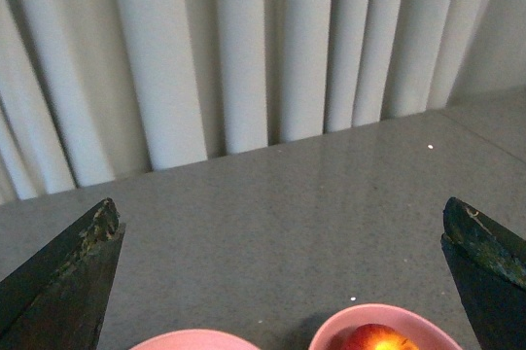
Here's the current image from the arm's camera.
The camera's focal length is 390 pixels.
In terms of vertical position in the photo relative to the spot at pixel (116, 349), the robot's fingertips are further up.
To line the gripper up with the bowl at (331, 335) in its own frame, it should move 0.070m right and 0.255m down.
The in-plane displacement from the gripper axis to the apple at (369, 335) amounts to 0.098m right and 0.240m down.
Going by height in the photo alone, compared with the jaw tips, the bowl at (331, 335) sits lower.
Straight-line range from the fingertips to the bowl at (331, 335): 0.290m.
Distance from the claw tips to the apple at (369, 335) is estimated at 0.281m.
